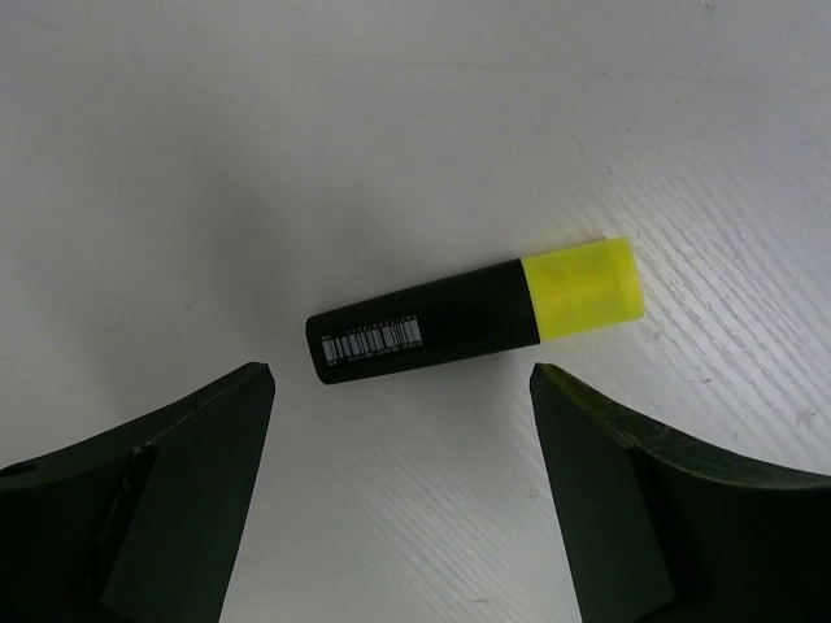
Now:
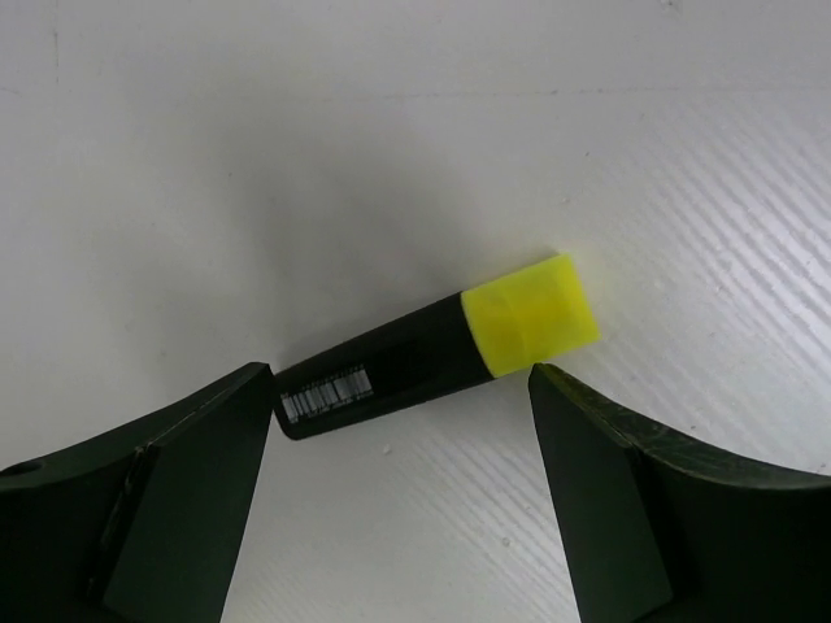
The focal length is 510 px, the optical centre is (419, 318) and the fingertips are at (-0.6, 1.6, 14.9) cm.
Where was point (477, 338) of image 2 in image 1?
[535, 303]
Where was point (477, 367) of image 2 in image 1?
[530, 330]
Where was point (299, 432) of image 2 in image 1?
[334, 377]
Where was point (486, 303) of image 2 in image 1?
[547, 272]
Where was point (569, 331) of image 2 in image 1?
[619, 308]
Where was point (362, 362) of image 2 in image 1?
[415, 313]
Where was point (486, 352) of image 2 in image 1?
[541, 318]
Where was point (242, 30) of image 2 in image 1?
out of view
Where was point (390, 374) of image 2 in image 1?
[442, 328]
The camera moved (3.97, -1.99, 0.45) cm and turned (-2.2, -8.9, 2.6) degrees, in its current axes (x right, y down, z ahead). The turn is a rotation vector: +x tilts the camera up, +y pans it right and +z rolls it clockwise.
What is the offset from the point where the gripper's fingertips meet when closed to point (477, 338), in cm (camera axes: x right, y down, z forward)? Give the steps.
Same point in image 1: (535, 303)
Lens distortion: small
Corrected for the turn = (535, 303) rotated by (2.2, 8.9, -2.6) degrees = (621, 275)
Parallax in x = 621 − 477 = 144 px
Pixels from centre = 621 − 419 = 202 px
Depth = (focal length × move right − pixels from centre × move ahead) ÷ parallax = (510 × 3.97 − 202 × 0.45) ÷ 144 = (2024.7 − 90.9) ÷ 144 = 1933.8 ÷ 144 = 13.4 cm
Right of the camera = (x − centre x) × depth ÷ focal length = (477 − 419) × 13.4 ÷ 510 = 1.5 cm
Down from the camera = (y − centre y) × depth ÷ focal length = (338 − 318) × 13.4 ÷ 510 = 0.5 cm
Offset = (right, down, depth) − fingertips = (1.5, 0.5, 13.4) − (-0.6, 1.6, 14.9) = (2.1, -1.1, -1.5) cm
Would closing now pinch that exact spot? no
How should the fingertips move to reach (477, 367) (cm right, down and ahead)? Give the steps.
Same point in image 1: (530, 330)
Lens distortion: small
Corrected for the turn = (530, 330) rotated by (2.2, 8.9, -2.6) degrees = (617, 303)
Parallax in x = 617 − 477 = 140 px
Pixels from centre = 617 − 419 = 198 px
Depth = (focal length × move right − pixels from centre × move ahead) ÷ parallax = (510 × 3.97 − 198 × 0.45) ÷ 140 = (2024.7 − 89.1) ÷ 140 = 1935.6 ÷ 140 = 13.8 cm
Right of the camera = (x − centre x) × depth ÷ focal length = (477 − 419) × 13.8 ÷ 510 = 1.6 cm
Down from the camera = (y − centre y) × depth ÷ focal length = (367 − 318) × 13.8 ÷ 510 = 1.3 cm
Offset = (right, down, depth) − fingertips = (1.6, 1.3, 13.8) − (-0.6, 1.6, 14.9) = (2.2, -0.3, -1.1) cm
Would closing now pinch that exact spot? maybe
